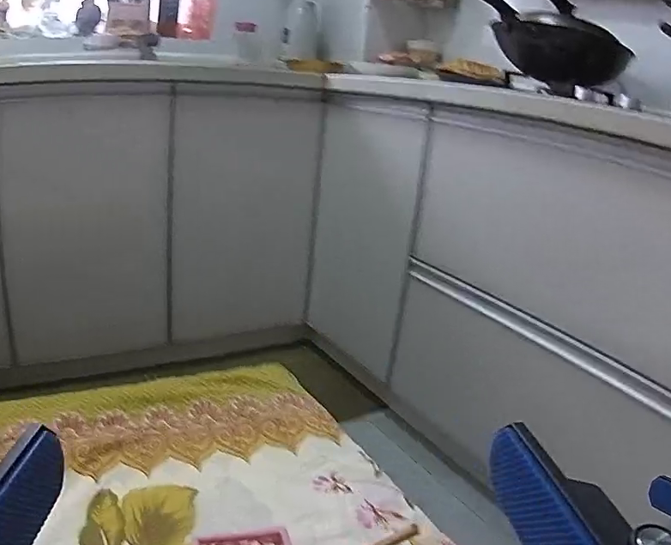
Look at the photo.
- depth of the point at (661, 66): 1061 mm
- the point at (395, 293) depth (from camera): 1187 mm
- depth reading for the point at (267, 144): 1282 mm
